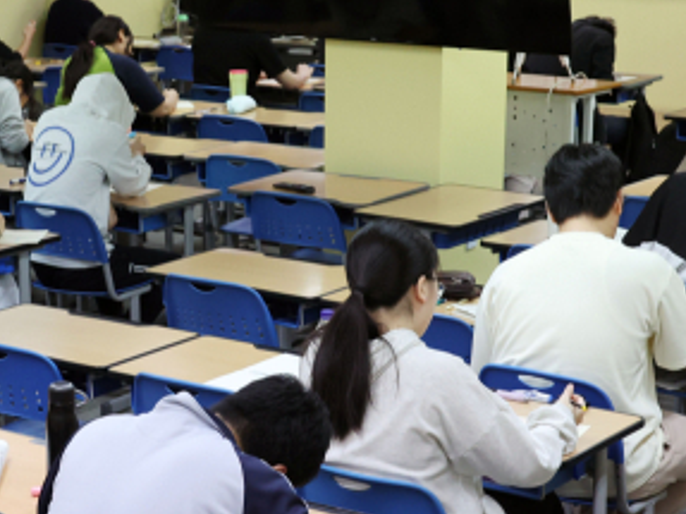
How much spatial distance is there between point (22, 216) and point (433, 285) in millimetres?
3005

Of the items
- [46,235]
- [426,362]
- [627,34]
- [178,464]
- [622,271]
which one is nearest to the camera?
[178,464]

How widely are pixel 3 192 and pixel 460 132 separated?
6.83 feet

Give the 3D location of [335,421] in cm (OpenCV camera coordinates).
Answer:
(-2, 36, 322)

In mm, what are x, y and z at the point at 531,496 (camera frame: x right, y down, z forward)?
(424, 537, 3343)

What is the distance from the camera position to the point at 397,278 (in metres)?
3.26

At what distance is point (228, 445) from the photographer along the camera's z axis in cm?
250

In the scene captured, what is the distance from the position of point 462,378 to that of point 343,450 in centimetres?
32

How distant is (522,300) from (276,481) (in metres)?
1.52

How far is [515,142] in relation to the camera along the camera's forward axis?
8723 millimetres

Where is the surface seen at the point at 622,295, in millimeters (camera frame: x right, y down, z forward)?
(711, 98, 3817)

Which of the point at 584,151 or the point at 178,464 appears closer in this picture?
the point at 178,464

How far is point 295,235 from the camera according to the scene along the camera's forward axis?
6.11 metres

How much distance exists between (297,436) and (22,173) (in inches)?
178

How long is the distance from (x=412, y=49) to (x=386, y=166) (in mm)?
535

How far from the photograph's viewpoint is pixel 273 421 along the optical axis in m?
2.64

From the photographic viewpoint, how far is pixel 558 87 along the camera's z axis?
330 inches

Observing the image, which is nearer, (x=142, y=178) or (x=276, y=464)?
(x=276, y=464)

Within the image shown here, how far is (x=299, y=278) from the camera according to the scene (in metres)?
5.06

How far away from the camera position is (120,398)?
19.4ft

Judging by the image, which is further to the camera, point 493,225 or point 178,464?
point 493,225

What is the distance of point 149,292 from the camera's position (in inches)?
257

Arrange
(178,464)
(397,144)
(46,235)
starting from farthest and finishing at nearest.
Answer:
(397,144) > (46,235) > (178,464)
